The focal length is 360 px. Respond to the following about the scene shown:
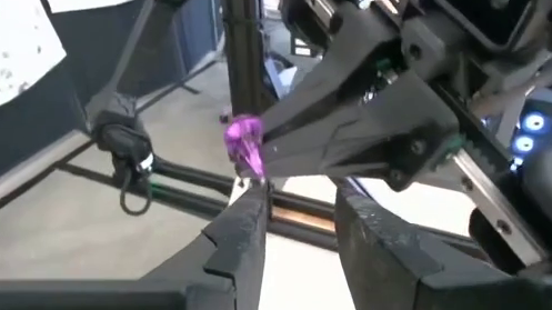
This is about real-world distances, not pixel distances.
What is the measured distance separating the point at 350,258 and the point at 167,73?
3128mm

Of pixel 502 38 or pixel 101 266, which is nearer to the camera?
pixel 502 38

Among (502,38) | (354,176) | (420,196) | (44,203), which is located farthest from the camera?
(44,203)

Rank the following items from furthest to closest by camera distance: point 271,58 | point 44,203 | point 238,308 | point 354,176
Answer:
1. point 44,203
2. point 271,58
3. point 354,176
4. point 238,308

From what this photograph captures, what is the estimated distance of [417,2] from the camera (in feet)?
0.503

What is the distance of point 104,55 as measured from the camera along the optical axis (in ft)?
8.328

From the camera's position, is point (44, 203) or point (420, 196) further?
point (44, 203)

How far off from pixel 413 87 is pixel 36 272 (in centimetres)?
187.1

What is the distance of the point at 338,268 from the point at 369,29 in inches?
15.53

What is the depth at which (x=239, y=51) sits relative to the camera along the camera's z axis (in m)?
0.394

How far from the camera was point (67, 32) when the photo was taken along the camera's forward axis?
88.15 inches

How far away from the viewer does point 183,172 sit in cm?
64.6

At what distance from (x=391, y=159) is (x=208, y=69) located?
3.466m

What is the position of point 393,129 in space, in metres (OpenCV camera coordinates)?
(0.045, -0.010, 0.138)

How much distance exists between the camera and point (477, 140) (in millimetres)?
142

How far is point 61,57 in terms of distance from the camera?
7.395 feet

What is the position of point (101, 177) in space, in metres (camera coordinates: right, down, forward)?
(-1.027, 0.131, 2.126)

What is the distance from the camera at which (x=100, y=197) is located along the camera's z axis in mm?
1982

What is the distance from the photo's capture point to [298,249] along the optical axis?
1.692ft

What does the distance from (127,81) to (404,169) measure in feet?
1.609

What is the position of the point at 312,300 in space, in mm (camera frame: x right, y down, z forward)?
(45, 178, 448)

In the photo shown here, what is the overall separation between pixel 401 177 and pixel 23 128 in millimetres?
2544
